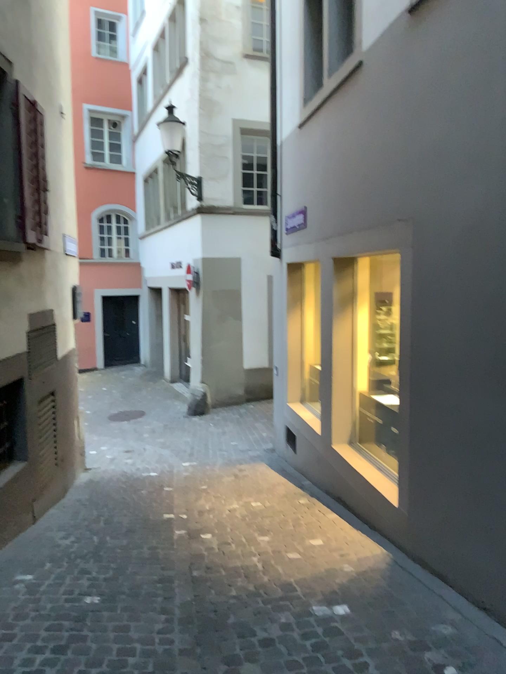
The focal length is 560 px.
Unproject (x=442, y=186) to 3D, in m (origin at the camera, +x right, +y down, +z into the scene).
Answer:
(1.04, -0.78, 3.06)

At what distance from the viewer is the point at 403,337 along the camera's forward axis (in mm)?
3508

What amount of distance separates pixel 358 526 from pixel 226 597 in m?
1.44

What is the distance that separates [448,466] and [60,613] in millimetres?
2185

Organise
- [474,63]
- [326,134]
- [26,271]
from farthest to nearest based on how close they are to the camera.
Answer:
[326,134], [26,271], [474,63]

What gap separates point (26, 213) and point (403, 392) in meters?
3.15

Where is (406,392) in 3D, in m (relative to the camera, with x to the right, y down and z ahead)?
(0.97, 0.39, 3.52)

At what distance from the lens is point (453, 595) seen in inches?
119

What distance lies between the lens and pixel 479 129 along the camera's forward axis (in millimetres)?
2701

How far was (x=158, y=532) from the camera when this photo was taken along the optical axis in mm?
4250

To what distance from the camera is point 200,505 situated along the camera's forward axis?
15.9ft

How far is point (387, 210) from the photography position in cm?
380

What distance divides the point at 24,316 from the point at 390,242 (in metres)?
2.77

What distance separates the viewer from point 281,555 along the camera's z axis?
3.74 metres

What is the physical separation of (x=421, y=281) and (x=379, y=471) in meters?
1.71

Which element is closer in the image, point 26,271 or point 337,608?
point 337,608

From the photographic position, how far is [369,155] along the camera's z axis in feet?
13.4

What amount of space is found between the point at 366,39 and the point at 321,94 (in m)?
0.91

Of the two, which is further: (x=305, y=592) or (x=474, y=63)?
(x=305, y=592)

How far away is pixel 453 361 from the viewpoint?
3.01 meters

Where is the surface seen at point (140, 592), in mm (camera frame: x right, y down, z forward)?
(-642, 1504, 3207)

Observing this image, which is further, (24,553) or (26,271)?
(26,271)

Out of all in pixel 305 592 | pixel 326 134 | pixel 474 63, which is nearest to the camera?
pixel 474 63
